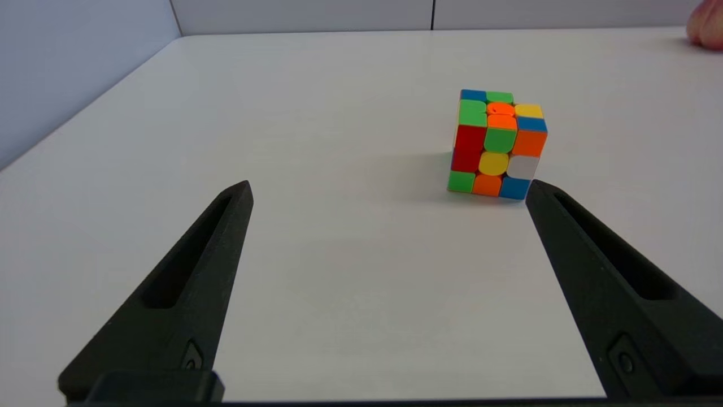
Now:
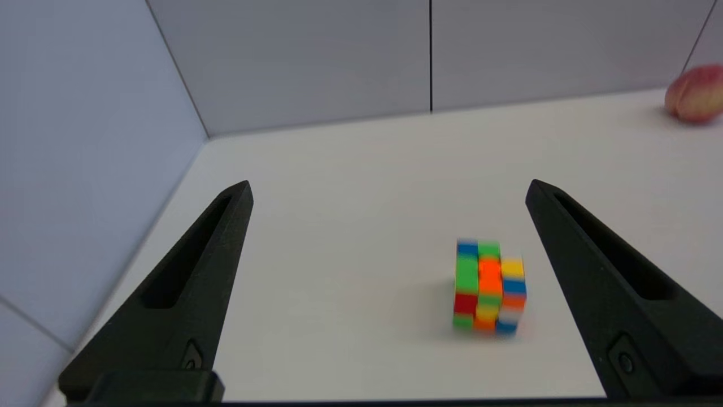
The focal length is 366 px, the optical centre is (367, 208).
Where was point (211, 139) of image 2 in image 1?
[183, 36]
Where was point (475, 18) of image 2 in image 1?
out of view
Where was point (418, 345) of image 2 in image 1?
[405, 207]
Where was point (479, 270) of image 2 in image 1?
[488, 110]
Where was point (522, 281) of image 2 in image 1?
[541, 119]
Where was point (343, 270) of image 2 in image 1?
[321, 142]
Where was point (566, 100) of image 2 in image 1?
[578, 30]
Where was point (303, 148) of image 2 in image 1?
[288, 50]
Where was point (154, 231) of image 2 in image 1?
[103, 103]
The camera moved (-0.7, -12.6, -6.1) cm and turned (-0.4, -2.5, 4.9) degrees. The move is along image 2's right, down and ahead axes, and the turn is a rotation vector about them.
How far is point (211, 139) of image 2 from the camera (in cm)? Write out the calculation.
Same point in image 1: (183, 36)
Lens distortion: small
Without the rotation = (183, 36) rotated by (0.4, 2.5, -4.9) degrees = (188, 52)
Parallax in y = 52 - 139 = -87 px
Pixels from centre = 52 - 208 = -156 px
Depth = (focal length * move down - pixels from centre * move ahead) / parallax = (366 * (-12.6) - (-156) * (-6.1)) / (-87) = (-4611.6 - 951.6) / (-87) = -5563.2 / (-87) = 63.9 cm
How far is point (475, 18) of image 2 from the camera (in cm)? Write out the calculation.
Same point in image 1: out of view, so can't triangulate
Depth by eye ~ 53.5 cm
